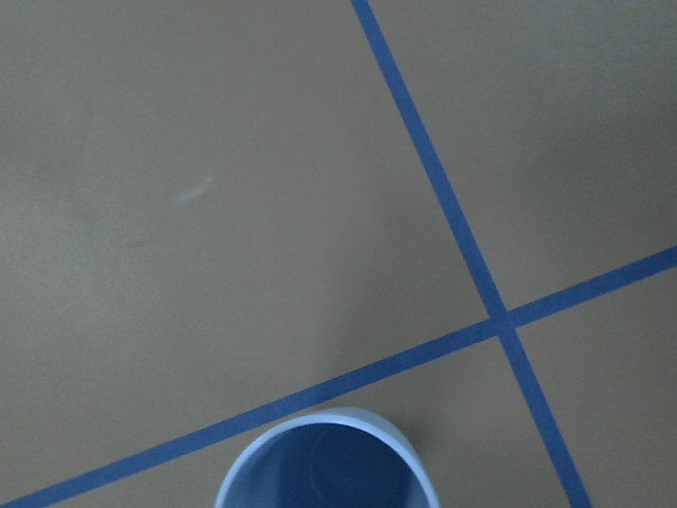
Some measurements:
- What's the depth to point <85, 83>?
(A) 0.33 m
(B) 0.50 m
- A
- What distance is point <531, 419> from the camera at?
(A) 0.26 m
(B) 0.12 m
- A
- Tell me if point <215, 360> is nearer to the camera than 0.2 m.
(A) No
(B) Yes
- A
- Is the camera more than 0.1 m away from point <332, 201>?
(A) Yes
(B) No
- A
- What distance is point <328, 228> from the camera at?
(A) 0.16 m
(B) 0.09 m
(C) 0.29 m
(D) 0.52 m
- C
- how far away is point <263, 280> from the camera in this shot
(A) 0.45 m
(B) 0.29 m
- B
